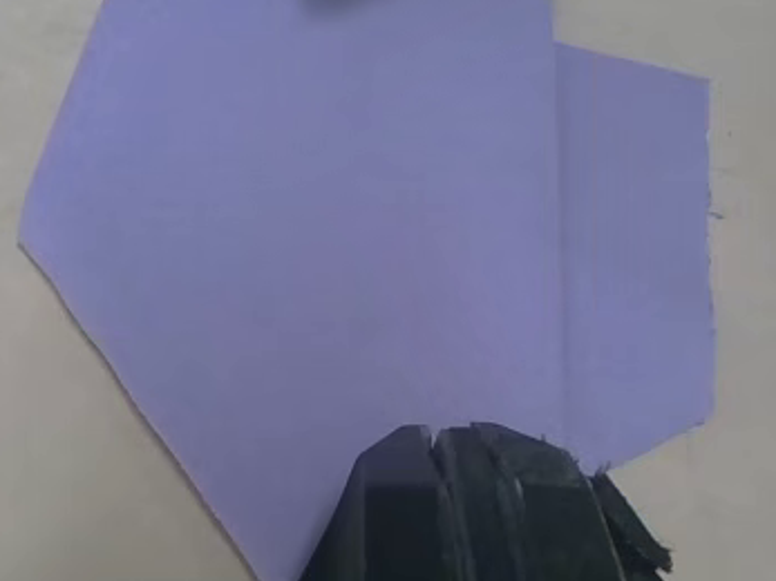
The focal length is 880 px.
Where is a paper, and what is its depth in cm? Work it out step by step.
Pixel: (316, 244)
Edge pixels: (20, 231), (710, 339)
Size in the image = √((710 - 20)² + (339 - 231)²) = 698 px
Physical size ≈ 8.3 cm
Distance = focal length · physical size / size in the image = 880 · 8.3 / 698 = 10.5 cm
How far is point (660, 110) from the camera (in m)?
0.125
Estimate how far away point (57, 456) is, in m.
0.089
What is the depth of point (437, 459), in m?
0.080
